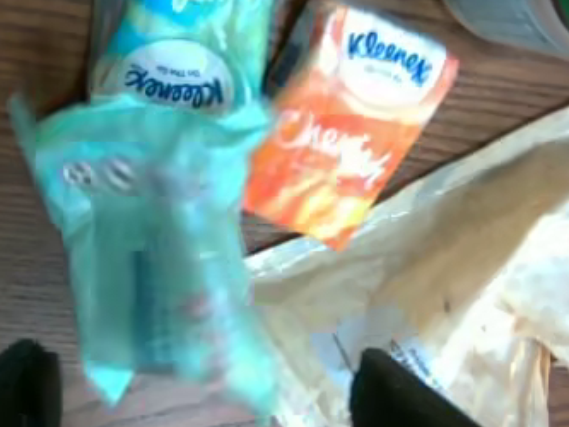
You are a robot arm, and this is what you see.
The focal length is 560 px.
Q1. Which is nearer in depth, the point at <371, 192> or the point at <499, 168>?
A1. point at <371, 192>

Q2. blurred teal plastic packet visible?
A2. yes

